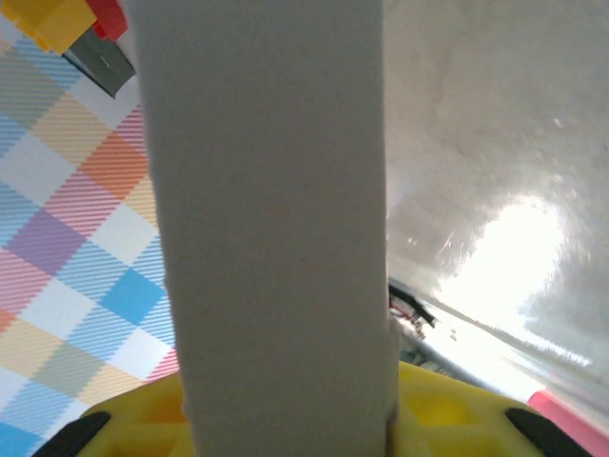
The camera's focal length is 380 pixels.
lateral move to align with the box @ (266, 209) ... left: 0.6 cm
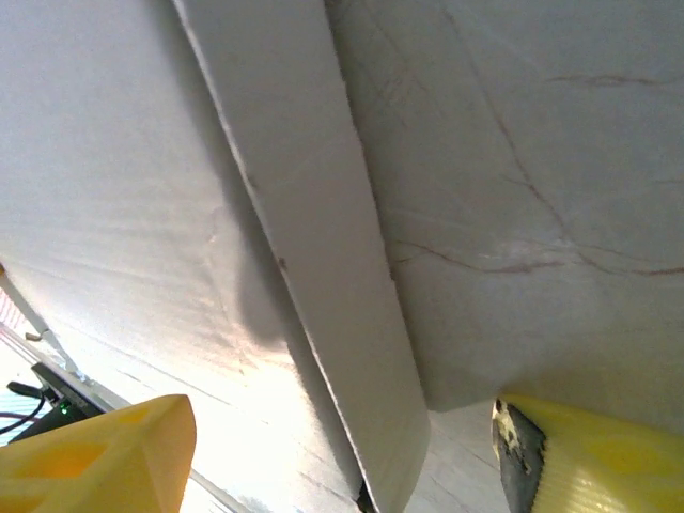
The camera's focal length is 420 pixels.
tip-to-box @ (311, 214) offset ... left: 0.6 cm, up: 4.8 cm, back: 0.3 cm
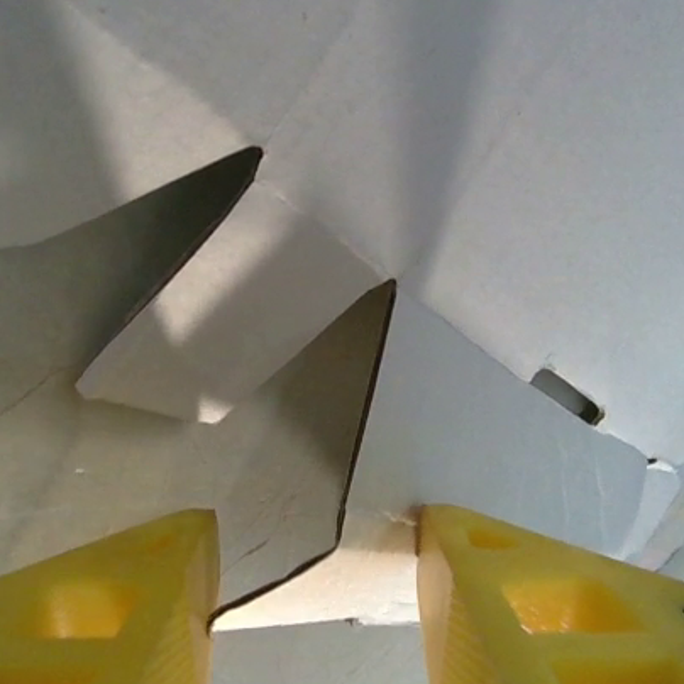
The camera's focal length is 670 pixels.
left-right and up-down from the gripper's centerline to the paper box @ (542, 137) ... right: 3.6 cm, up: 4.8 cm
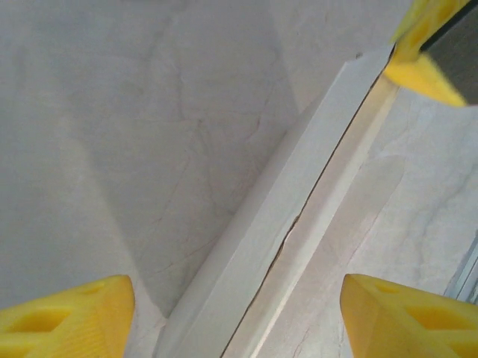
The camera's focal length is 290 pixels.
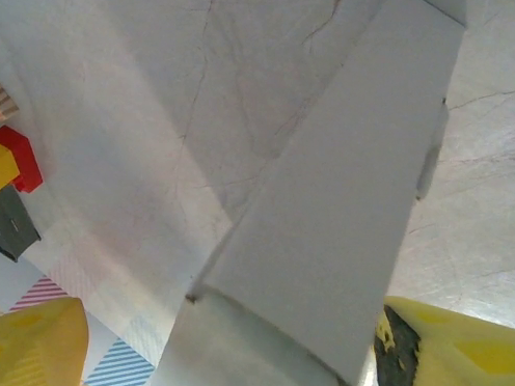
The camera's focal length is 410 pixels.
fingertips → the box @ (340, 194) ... 3.8 cm
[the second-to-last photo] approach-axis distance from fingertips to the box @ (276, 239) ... 3.8 cm
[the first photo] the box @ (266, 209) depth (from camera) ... 5.1 cm
